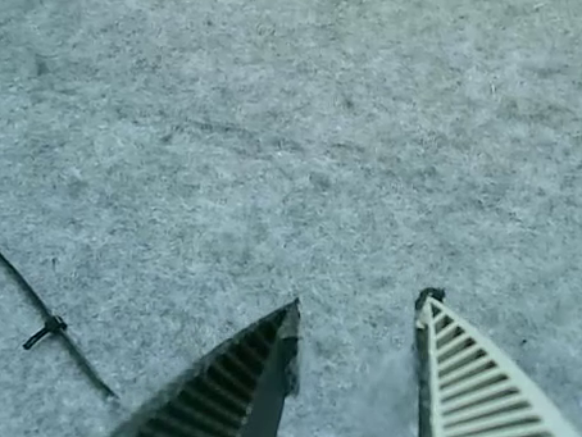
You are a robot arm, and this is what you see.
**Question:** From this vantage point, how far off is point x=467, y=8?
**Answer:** It's roughly 22.0 centimeters from the lens.

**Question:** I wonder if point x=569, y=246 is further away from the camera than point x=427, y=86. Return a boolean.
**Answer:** false

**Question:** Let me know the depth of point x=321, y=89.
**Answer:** That's 21.5 centimeters.

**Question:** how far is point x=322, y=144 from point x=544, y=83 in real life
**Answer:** My estimate is 8.0 centimeters.

